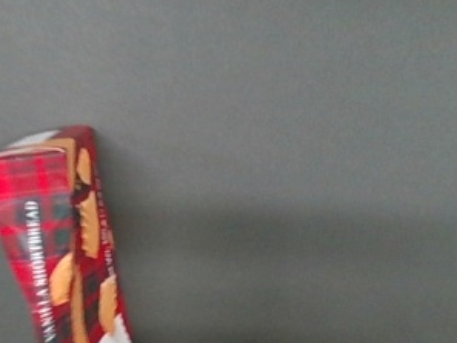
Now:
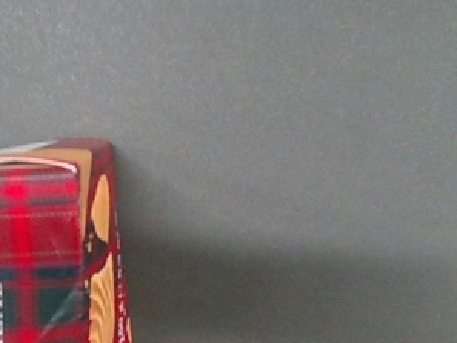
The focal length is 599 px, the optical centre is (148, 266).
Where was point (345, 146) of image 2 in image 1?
[224, 118]
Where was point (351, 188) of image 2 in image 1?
[230, 143]
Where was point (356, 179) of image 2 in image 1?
[232, 137]
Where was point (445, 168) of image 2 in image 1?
[285, 127]
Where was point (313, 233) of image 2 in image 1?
[209, 170]
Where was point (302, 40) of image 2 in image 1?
[192, 58]
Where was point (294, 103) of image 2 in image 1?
[191, 95]
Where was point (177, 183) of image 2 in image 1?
[127, 147]
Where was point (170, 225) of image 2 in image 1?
[124, 171]
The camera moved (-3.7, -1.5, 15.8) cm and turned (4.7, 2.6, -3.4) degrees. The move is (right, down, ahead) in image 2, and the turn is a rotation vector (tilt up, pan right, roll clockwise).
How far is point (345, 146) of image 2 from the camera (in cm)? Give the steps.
In image 1: (224, 118)
Lens distortion: small
Without the rotation = (224, 118) rotated by (-4.7, -2.6, 3.4) degrees = (203, 174)
Parallax in x = 203 − 345 = -142 px
Pixels from centre = 203 − 148 = 55 px
Depth = (focal length × move right − pixels from centre × move ahead) ÷ parallax = (599 × (-3.7) − 55 × 15.8) ÷ (-142) = (-2216.3 − 869) ÷ (-142) = -3085.3 ÷ (-142) = 21.7 cm
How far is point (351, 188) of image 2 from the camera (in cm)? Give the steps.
In image 1: (230, 143)
Lens distortion: small
Without the rotation = (230, 143) rotated by (-4.7, -2.6, 3.4) degrees = (207, 198)
Parallax in x = 207 − 351 = -144 px
Pixels from centre = 207 − 148 = 59 px
Depth = (focal length × move right − pixels from centre × move ahead) ÷ parallax = (599 × (-3.7) − 59 × 15.8) ÷ (-144) = (-2216.3 − 932.2) ÷ (-144) = -3148.5 ÷ (-144) = 21.9 cm
